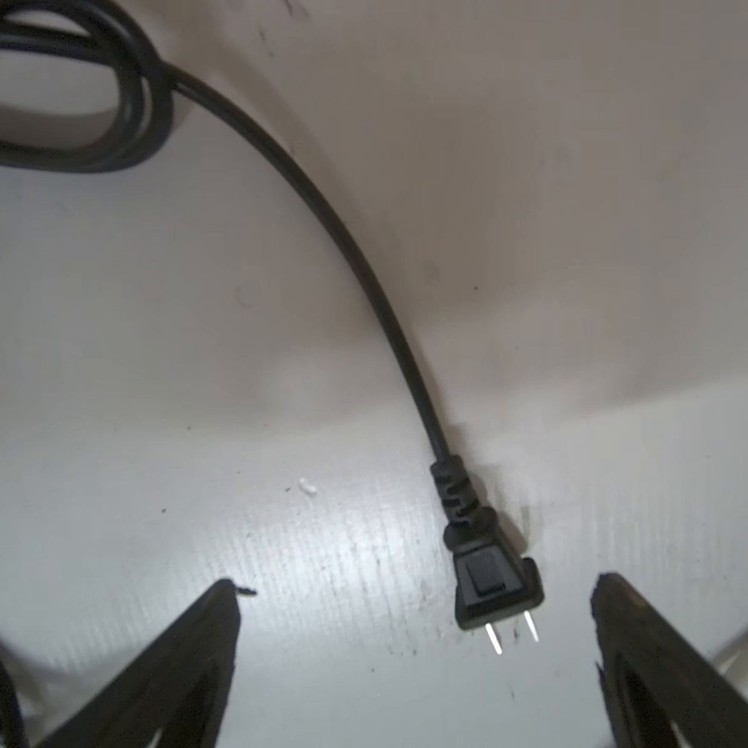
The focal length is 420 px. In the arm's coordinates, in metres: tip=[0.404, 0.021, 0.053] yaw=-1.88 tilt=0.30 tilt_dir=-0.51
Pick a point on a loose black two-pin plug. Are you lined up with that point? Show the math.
Loose black two-pin plug: pixel (496, 589)
Where the gripper would land: (403, 507)
Error right in the picture ≈ 0.028 m
Error up in the picture ≈ -0.019 m
Picture right, in the arm's axes = (cos(yaw), sin(yaw)) = (cos(-1.88), sin(-1.88)) = (-0.304, -0.953)
Picture up, in the arm's axes = (-sin(yaw), cos(yaw)) = (0.953, -0.304)
Move = error right × picture right + error up × picture up = 0.028 × (-0.304, -0.953) + (-0.019) × (0.953, -0.304) = (-0.027, -0.021) m
Goal = tip + move = (0.404, 0.021) + (-0.027, -0.021) = (0.377, 0.000) m
Distance to move = √((-0.027)² + (-0.021)²) = 0.034 m
Lined up (within 0.02 m)? 0.034 ≥ 0.02, so no
